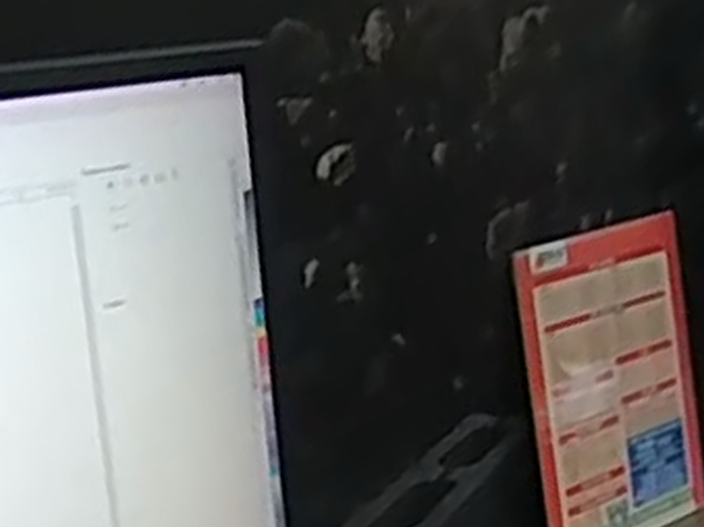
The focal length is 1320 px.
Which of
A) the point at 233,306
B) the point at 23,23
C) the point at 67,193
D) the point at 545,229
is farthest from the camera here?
the point at 545,229

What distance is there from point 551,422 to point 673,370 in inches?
4.33

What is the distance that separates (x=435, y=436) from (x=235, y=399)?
277 millimetres

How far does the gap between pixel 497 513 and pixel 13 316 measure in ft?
1.409

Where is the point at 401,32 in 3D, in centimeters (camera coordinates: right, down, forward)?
(2.8, -12.9, 73.7)

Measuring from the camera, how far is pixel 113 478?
1.679 ft

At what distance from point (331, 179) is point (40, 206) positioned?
10.24 inches

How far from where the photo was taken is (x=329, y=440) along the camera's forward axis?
74.9 centimetres

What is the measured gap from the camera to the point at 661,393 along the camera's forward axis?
0.889m

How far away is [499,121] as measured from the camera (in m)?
0.787

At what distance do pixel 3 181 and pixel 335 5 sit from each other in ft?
0.926

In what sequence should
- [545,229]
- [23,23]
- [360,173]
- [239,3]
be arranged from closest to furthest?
[23,23] → [239,3] → [360,173] → [545,229]

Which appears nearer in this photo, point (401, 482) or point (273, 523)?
point (273, 523)

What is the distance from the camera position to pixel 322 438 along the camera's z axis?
743 mm

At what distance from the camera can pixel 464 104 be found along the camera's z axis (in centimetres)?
77.3

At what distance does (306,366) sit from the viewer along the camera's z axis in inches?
28.59

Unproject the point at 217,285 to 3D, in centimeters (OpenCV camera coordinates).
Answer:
(-5.4, 0.9, 53.1)

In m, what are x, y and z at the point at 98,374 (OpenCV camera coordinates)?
(-0.097, 0.042, 0.502)

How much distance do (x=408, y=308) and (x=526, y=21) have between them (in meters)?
0.185

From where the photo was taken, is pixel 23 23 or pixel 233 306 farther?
pixel 23 23

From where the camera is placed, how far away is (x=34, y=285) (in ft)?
1.581

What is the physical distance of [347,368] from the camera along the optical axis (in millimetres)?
751

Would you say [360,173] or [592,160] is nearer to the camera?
[360,173]
